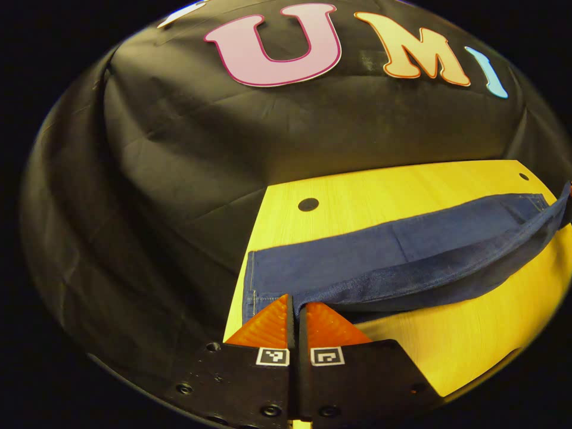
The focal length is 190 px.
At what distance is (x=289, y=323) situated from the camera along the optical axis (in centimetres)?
9.2

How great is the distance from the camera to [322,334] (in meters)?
0.077

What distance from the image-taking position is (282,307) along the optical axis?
112mm

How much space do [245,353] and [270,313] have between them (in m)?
0.046

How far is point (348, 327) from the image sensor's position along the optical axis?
0.267 ft

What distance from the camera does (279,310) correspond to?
0.108m

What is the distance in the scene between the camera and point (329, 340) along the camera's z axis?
7.1 centimetres

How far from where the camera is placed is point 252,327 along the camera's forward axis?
0.284ft

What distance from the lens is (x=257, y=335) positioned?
3.09 inches

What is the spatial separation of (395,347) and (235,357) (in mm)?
66

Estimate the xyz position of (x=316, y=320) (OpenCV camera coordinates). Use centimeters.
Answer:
(1.6, 6.9, 9.2)

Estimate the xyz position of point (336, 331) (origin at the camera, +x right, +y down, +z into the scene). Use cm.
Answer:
(2.5, 6.9, 7.9)
